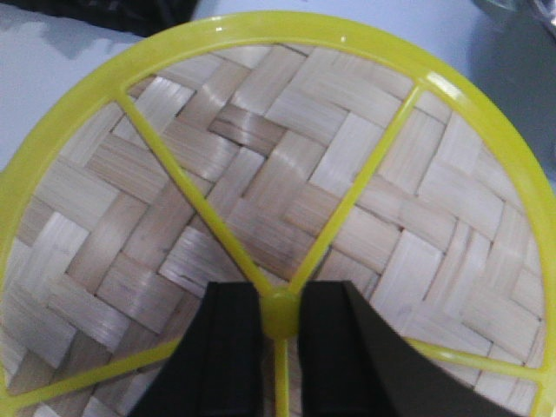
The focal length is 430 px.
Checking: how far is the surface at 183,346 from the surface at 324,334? 3.0 cm.
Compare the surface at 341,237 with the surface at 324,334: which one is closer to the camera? The surface at 324,334.
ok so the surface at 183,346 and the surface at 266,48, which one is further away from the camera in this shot The surface at 266,48.
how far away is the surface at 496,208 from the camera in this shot 14.8 cm.
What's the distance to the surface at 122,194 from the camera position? 14.0 cm.
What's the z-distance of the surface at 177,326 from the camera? 12.6 cm.
